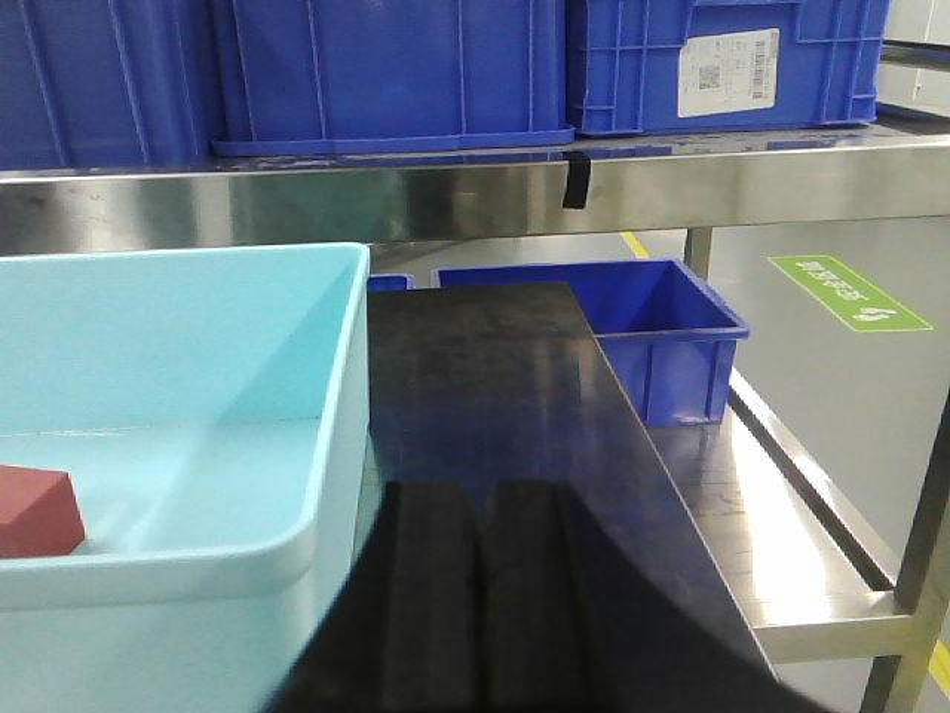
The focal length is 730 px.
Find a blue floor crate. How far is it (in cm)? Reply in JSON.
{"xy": [671, 66], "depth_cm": 73.8}
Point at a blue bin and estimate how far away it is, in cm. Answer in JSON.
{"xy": [668, 333], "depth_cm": 114.1}
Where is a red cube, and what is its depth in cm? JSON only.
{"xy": [40, 523], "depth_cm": 28.9}
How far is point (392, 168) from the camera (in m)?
0.554
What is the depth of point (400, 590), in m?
0.086
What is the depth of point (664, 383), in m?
1.206
